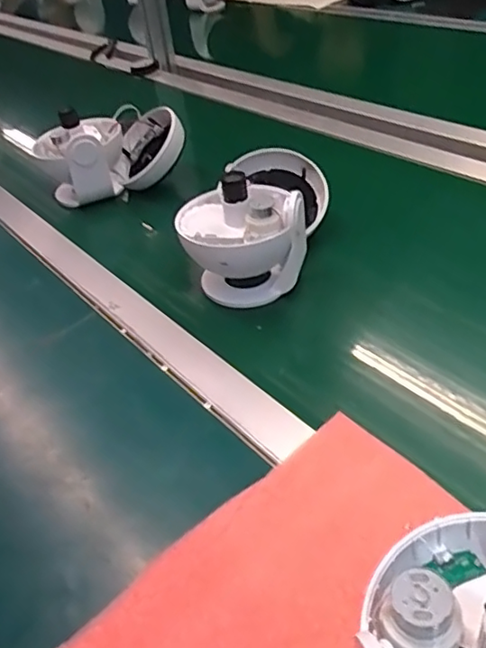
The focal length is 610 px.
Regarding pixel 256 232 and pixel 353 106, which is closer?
pixel 256 232

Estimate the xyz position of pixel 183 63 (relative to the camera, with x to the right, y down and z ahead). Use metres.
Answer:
(-0.117, -0.513, 1.185)

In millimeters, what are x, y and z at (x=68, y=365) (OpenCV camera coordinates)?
(-153, 37, 540)

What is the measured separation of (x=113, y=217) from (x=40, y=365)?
30.7 centimetres

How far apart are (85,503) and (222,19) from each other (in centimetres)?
143.9

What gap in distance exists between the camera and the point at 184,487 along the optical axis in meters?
0.445

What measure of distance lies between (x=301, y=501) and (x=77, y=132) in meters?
0.541

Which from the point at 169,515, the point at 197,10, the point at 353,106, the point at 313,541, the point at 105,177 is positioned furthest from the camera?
the point at 197,10

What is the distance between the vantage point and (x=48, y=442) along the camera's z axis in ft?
1.571

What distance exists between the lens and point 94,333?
1.865 ft

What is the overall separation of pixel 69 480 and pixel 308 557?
0.581 feet

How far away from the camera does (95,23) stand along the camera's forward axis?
6.414ft

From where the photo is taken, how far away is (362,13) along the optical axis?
4.460 feet

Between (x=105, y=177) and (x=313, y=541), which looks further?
(x=105, y=177)

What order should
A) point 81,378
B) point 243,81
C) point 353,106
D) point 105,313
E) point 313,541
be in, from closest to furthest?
point 313,541, point 81,378, point 105,313, point 353,106, point 243,81

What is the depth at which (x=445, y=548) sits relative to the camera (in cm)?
29.9

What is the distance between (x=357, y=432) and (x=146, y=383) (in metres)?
0.178

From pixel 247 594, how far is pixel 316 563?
1.84 inches

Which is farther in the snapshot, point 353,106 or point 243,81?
point 243,81

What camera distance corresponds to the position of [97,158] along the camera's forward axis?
2.414ft

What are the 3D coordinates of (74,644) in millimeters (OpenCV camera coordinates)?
(-94, 179, 349)

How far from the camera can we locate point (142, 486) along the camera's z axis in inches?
17.63

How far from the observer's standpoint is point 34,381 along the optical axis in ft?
1.713
